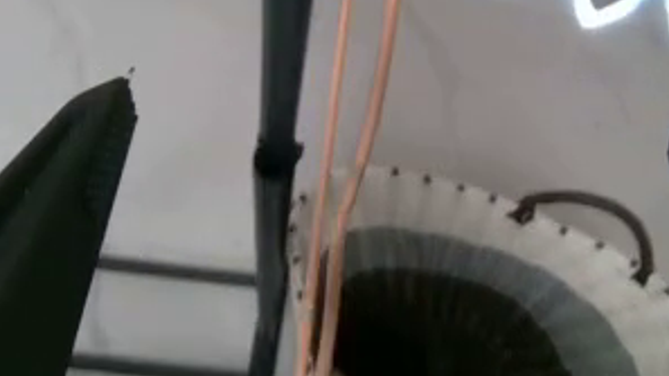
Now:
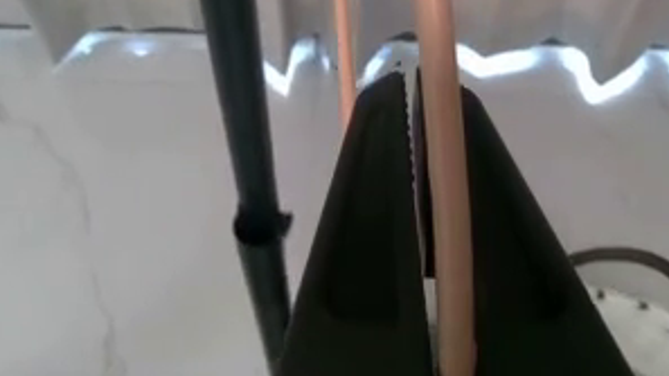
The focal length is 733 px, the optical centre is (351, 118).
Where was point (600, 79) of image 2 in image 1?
[597, 4]
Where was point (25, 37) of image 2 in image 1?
out of view
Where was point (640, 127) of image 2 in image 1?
[627, 57]
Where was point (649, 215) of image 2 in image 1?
[618, 142]
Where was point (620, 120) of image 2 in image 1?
[609, 47]
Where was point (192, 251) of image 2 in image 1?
[181, 119]
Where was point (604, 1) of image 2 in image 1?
out of view
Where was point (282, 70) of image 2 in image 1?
out of view
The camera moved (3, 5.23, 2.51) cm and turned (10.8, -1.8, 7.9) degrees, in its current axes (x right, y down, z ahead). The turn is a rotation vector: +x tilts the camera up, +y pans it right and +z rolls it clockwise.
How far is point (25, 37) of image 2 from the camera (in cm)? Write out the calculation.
Same point in image 1: out of view, so can't triangulate
Depth by eye ≈ 140.3 cm
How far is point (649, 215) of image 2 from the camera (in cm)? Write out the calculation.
Same point in image 1: (618, 142)
Lens distortion: small
Without the rotation = (618, 142) rotated by (-10.8, 1.8, -7.9) degrees = (660, 243)
Parallax in y = 243 - 215 = 28 px
Pixels from centre = 243 - 118 = 125 px
Depth = (focal length * move down - pixels from centre * move ahead) / parallax = (733 * 5.23 - 125 * 2.51) / 28 = (3833.59 - 313.75) / 28 = 3519.84 / 28 = 125.7 cm
